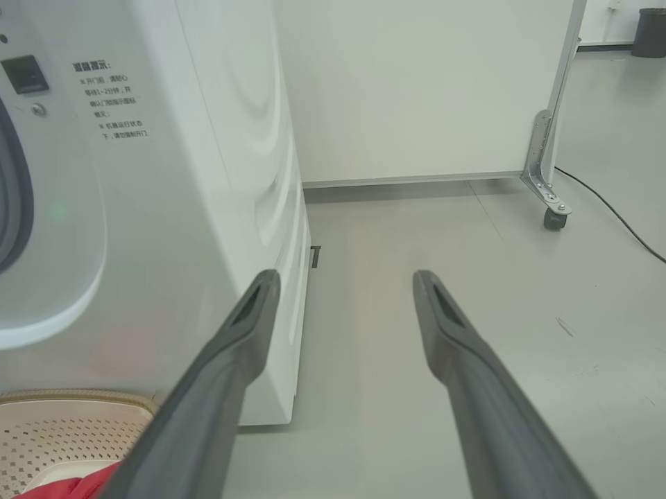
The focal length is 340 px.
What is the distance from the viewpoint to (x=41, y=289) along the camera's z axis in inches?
11.68

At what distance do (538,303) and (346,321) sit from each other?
33.6 cm

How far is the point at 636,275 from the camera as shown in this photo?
0.63 m

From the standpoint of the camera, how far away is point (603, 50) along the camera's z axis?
7.204 feet

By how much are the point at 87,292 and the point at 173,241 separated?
113 millimetres

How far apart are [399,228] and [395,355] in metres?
0.35

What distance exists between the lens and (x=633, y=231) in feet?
2.38

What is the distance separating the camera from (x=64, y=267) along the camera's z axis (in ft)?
0.92

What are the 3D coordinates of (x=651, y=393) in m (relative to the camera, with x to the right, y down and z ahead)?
(0.434, 0.197, 0.449)

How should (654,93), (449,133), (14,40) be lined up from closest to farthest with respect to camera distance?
(14,40), (449,133), (654,93)

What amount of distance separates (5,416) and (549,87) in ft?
3.42

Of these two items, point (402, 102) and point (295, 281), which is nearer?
point (295, 281)

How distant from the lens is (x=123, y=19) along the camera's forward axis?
0.16 meters

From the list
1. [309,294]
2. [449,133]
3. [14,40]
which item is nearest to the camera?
[14,40]

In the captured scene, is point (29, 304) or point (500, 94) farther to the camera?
point (500, 94)

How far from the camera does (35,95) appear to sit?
199mm

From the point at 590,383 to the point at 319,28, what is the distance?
0.75 meters

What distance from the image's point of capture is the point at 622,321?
1.796ft

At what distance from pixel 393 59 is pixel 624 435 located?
71.3 cm

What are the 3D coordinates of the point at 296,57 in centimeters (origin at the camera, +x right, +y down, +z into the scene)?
(-7.4, -38.8, 67.9)

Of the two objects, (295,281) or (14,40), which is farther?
(295,281)

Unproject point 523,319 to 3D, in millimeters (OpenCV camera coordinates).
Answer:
(318, 116, 569)

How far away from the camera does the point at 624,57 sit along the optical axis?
79.37 inches
